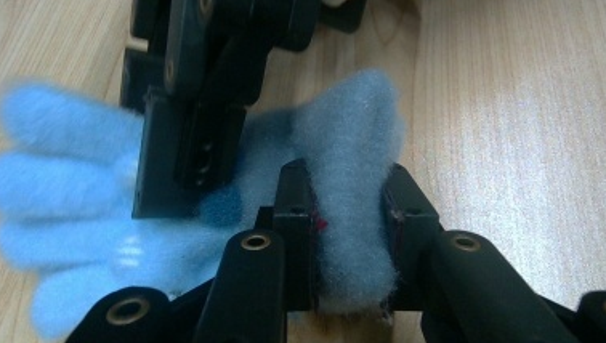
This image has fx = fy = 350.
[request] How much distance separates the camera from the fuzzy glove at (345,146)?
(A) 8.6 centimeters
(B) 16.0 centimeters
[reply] A
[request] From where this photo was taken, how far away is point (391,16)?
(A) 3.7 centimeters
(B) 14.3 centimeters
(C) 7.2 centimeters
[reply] B
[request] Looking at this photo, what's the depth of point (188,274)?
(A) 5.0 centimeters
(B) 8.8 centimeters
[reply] B
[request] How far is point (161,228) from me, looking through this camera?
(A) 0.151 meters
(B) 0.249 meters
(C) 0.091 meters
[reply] C
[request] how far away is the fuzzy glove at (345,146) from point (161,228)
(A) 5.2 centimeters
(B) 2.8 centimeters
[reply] A
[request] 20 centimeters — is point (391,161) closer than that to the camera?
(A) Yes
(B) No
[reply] A
